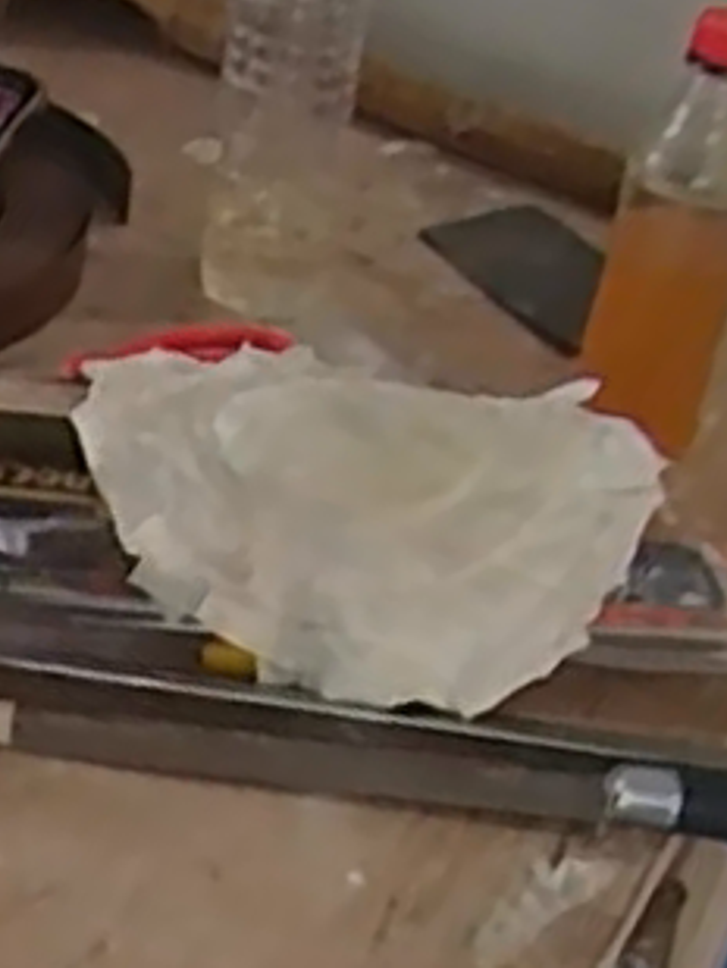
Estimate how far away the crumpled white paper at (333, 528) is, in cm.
61.4
